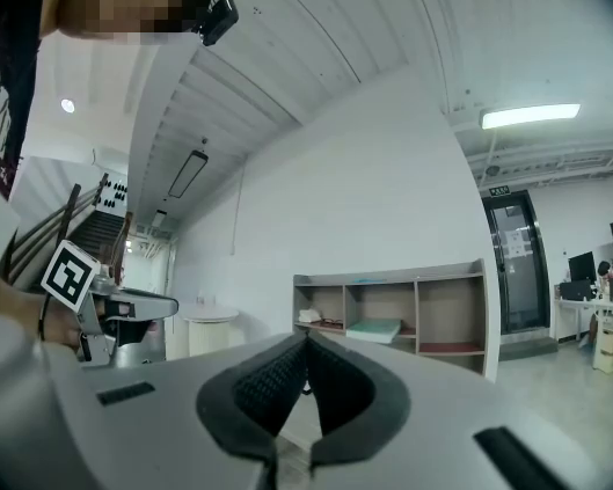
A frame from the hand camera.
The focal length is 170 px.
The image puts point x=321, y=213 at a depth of 3.6 feet.
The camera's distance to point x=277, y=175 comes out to 4.9 feet.
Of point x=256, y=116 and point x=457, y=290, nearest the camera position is point x=457, y=290.
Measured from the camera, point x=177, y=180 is 6.0 feet away.
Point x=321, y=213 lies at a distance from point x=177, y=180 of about 6.4 feet.
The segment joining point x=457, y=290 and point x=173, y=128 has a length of 8.8 feet.
